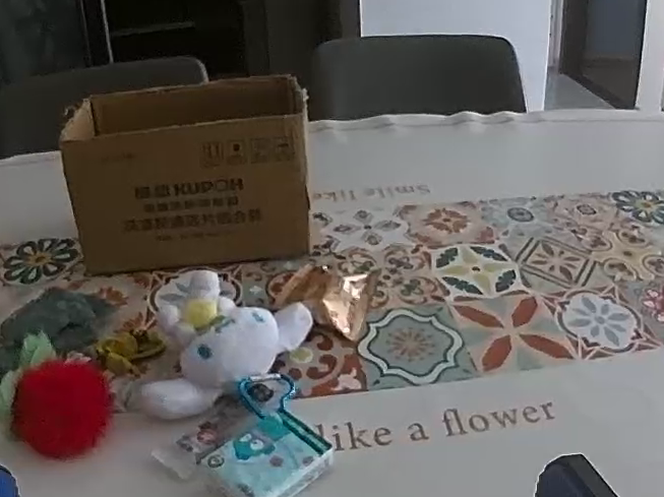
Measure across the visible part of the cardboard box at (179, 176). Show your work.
Physical size ~ 22.7 cm
Edge pixels: (68, 189), (306, 163)
Apparent size = sqrt((306 - 68)**2 + (189 - 163)**2) = 239 px
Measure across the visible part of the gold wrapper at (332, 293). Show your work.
Physical size ~ 7.4 cm
Edge pixels: (293, 275), (367, 309)
Apparent size = sqrt((367 - 293)**2 + (309 - 275)**2) = 81 px
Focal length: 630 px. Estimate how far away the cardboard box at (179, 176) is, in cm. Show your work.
Depth = focal length * physical size / apparent size = 630 * 22.7 / 239 = 59.8 cm
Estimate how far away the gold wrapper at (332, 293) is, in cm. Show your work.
Depth = focal length * physical size / apparent size = 630 * 7.4 / 81 = 57.6 cm
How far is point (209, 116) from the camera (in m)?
0.69
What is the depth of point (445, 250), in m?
0.63
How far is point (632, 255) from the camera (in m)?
0.60
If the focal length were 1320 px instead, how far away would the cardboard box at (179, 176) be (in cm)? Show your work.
Depth = focal length * physical size / apparent size = 1320 * 22.7 / 239 = 125.4 cm
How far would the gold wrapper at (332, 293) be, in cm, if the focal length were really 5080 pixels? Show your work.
Depth = focal length * physical size / apparent size = 5080 * 7.4 / 81 = 464.1 cm
